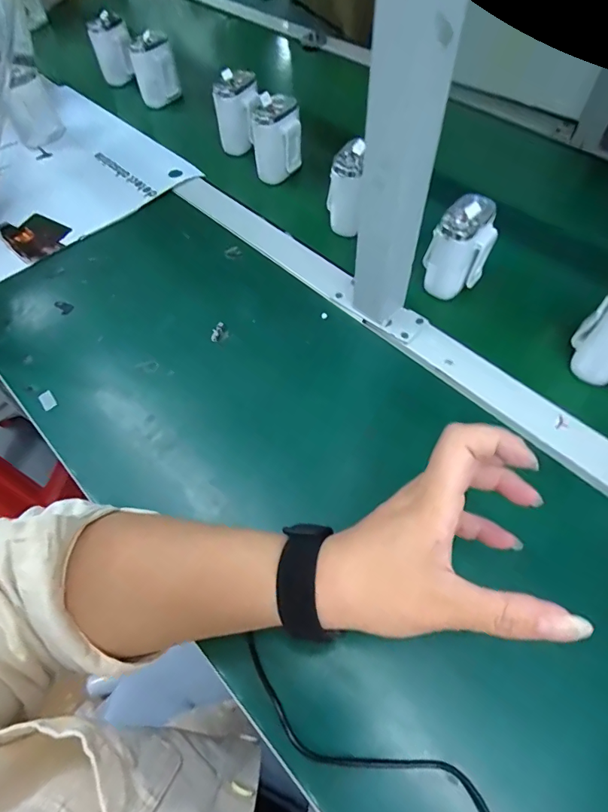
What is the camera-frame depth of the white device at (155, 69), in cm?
67.1
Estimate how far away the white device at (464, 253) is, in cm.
43.6
